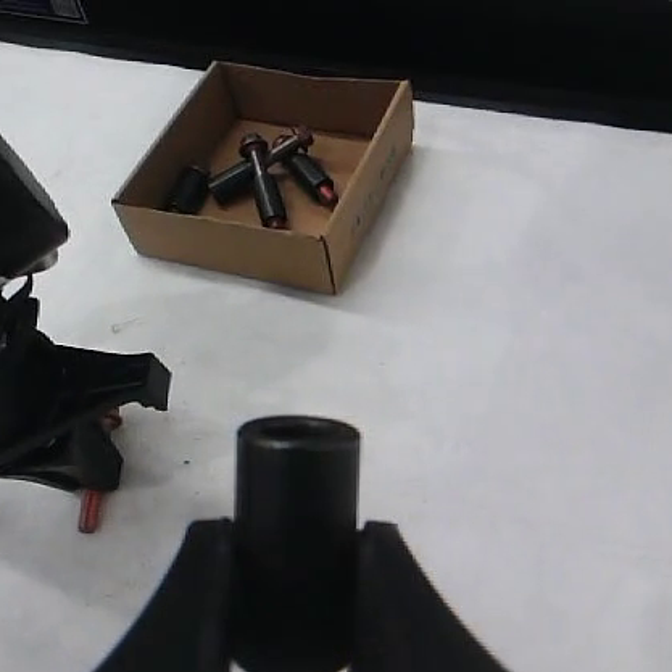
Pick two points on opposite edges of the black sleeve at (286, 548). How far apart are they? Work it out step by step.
Actual size: about 1.7 cm
Edge pixels: (236, 547), (357, 551)
Apparent size = sqrt((357 - 236)^2 + (551 - 547)^2) = 121 px
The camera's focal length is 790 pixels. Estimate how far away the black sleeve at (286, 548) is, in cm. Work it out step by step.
Depth = focal length * actual size / apparent size = 790 * 1.7 / 121 = 11.1 cm
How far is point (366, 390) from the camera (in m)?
0.457
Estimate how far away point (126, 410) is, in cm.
47.8
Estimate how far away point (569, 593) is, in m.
0.373
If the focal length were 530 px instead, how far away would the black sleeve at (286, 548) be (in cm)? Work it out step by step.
Depth = focal length * actual size / apparent size = 530 * 1.7 / 121 = 7.4 cm
